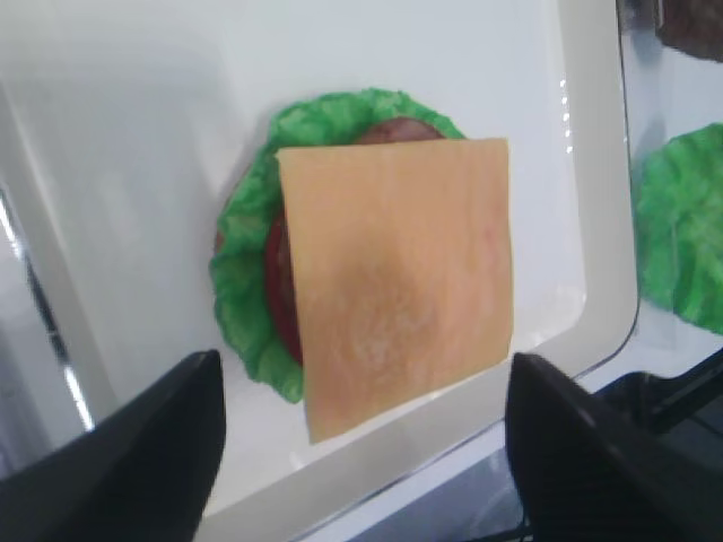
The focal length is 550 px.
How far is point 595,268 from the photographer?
0.294 m

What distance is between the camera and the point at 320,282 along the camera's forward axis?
0.501 feet

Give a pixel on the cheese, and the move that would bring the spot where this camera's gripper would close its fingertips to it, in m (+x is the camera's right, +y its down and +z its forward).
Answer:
[395, 283], offset (0.009, -0.016, 0.047)

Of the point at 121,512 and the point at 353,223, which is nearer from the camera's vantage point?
the point at 121,512

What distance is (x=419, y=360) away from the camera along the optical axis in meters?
0.177

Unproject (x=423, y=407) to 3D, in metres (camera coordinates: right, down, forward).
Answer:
(0.027, 0.073, 0.250)

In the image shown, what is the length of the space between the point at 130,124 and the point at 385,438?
6.25 inches

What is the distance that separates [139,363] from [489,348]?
0.119 m

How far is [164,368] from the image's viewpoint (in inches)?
7.42

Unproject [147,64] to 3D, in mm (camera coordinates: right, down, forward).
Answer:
(-67, -56, 173)

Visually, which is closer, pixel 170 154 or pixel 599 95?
pixel 170 154

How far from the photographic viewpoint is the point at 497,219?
19.2cm

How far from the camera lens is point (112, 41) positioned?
0.548ft

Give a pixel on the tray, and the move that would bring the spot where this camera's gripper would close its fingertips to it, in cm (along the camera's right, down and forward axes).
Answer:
[125,374], offset (-7.8, 1.4, 6.0)

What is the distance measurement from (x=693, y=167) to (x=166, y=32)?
264mm

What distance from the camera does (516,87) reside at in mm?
253

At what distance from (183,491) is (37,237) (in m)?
0.099

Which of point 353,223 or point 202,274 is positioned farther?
point 202,274

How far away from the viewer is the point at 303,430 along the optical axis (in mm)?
219
